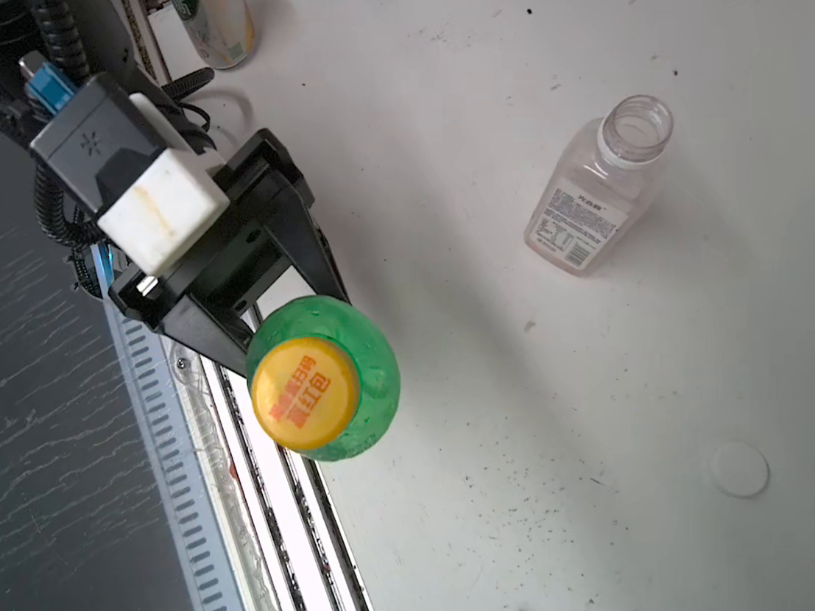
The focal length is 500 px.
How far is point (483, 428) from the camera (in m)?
0.423
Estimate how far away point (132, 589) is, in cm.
42.7
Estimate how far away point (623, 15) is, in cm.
48.4
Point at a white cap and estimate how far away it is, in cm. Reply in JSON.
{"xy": [739, 469], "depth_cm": 38.9}
